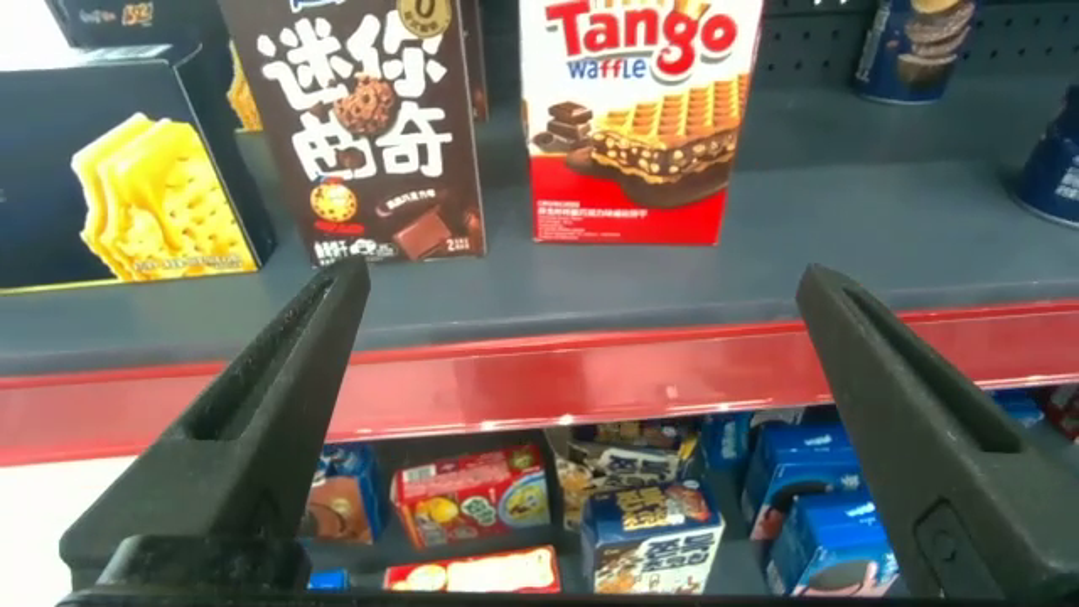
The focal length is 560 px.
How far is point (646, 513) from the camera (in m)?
0.456
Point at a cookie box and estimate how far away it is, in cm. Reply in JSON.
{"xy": [469, 496], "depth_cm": 58.1}
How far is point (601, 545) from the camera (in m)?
0.445
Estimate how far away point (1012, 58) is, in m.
0.497
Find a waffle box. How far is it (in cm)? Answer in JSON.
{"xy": [634, 64], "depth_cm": 23.6}
